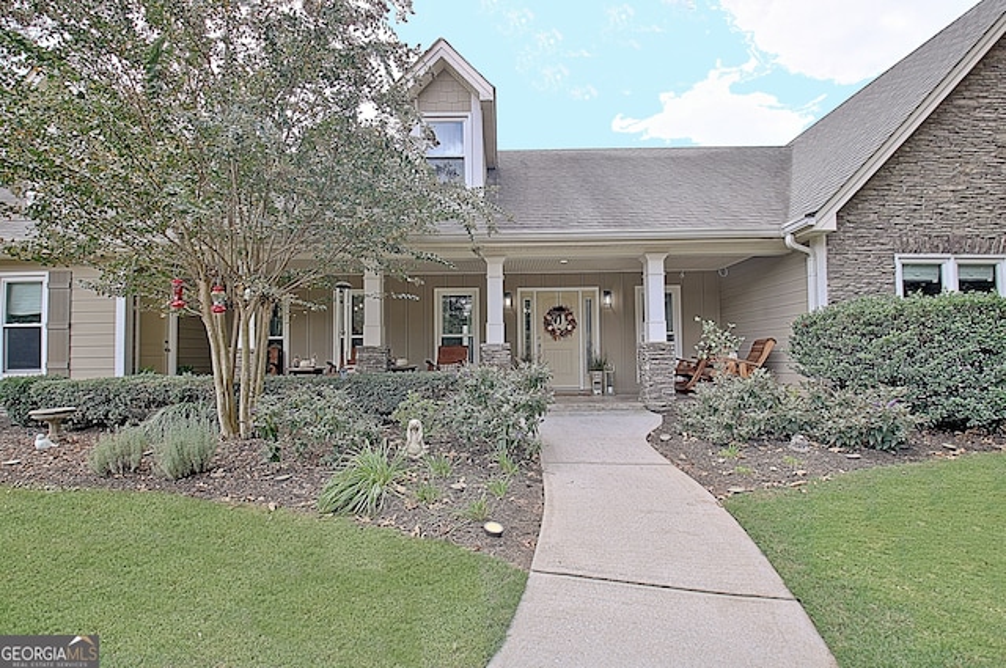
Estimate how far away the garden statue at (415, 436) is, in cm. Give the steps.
Edge pixels: (415, 418), (415, 458)
Real size ≈ 38.6 cm
Size in the image = 458 − 418 = 40 px
Focal length ≈ 560 px
Depth = focal length × real size / size in the image = 560 × 38.6 / 40 = 540.4 cm
